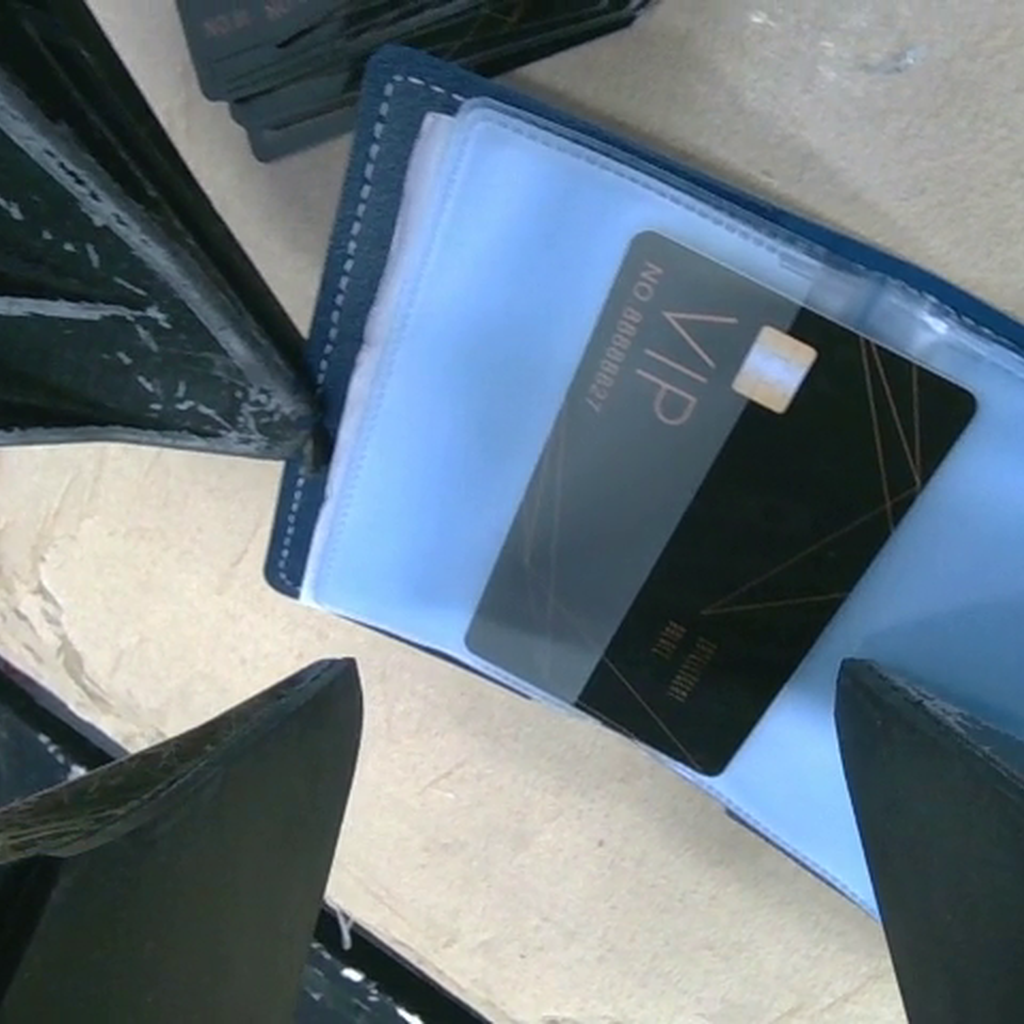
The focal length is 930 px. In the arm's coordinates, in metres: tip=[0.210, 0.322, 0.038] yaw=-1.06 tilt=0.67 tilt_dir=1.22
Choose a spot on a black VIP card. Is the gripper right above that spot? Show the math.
Black VIP card: at (749, 442)
Going straight down, the gripper lands at: (634, 651)
Error right in the picture ~ 0.019 m
Error up in the picture ~ 0.040 m
Picture right, in the arm's axes = (cos(yaw), sin(yaw)) = (cos(-1.06), sin(-1.06)) = (0.489, -0.872)
Picture up, in the arm's axes = (-sin(yaw), cos(yaw)) = (0.872, 0.489)
Move = error right * picture right + error up * picture up = 0.019 * (0.489, -0.872) + 0.040 * (0.872, 0.489) = (0.044, 0.003) m
New position = tip + move = (0.210, 0.322) + (0.044, 0.003) = (0.254, 0.325) m
Length of the move = sqrt(0.044**2 + 0.003**2) = 0.044 m
Lined up (within 0.02 m)? 0.044 >= 0.02, so no
